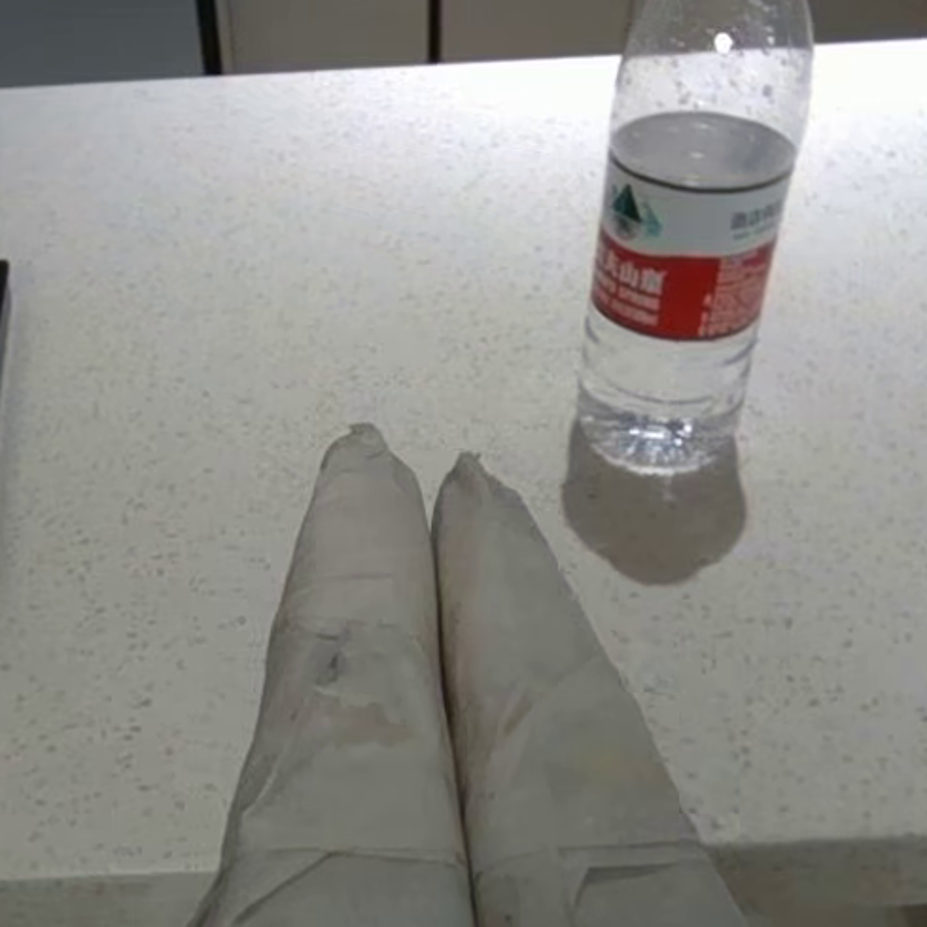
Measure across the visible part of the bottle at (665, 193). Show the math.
True size ≈ 5.9 cm
Opposite edges: (602, 186), (784, 208)
Size in pixels = √((784 - 602)² + (208 - 186)²) = 183 px
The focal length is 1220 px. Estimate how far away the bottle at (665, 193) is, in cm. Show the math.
Distance from the camera = focal length · true size / size in pixels = 1220 · 5.9 / 183 = 39.3 cm
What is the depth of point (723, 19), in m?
0.36
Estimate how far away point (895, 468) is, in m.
0.46
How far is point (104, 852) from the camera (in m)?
0.35
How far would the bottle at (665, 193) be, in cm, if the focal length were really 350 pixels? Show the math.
Distance from the camera = focal length · true size / size in pixels = 350 · 5.9 / 183 = 11.3 cm
